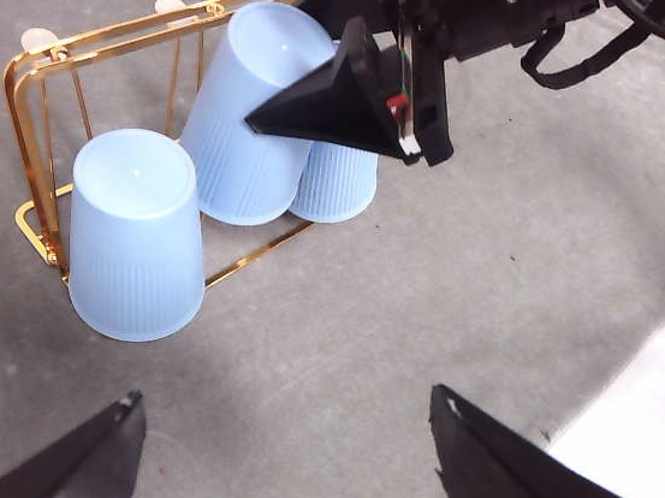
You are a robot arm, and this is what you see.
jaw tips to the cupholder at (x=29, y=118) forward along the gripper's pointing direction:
17.3 cm
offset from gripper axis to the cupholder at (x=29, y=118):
left 12.8 cm and up 4.8 cm
